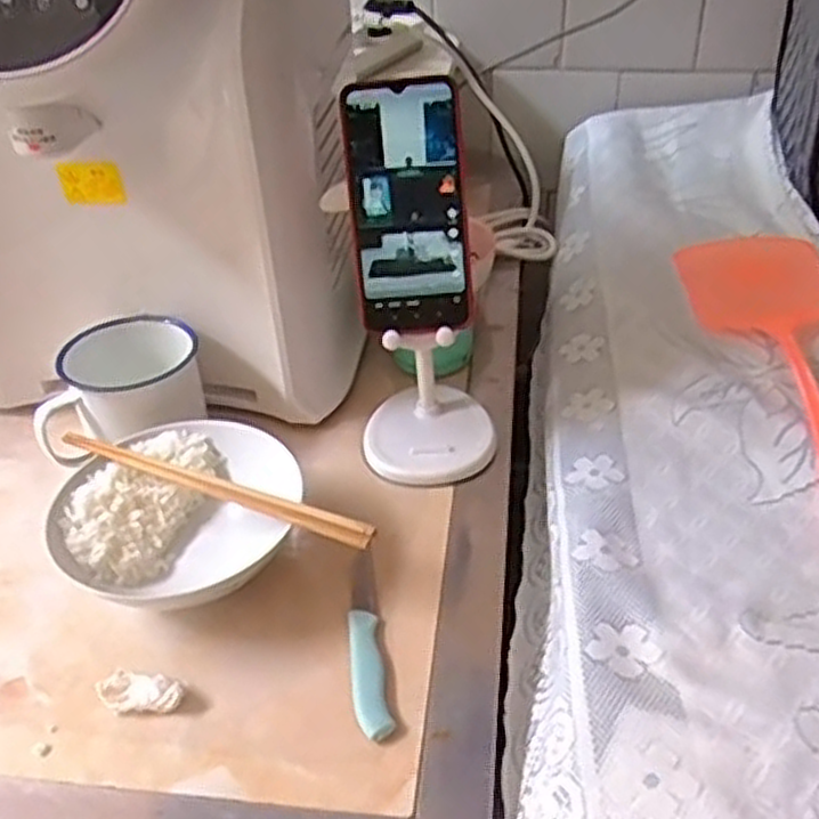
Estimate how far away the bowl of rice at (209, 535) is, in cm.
55.8
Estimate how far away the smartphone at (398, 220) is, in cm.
56.5
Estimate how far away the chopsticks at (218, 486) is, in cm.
54.5
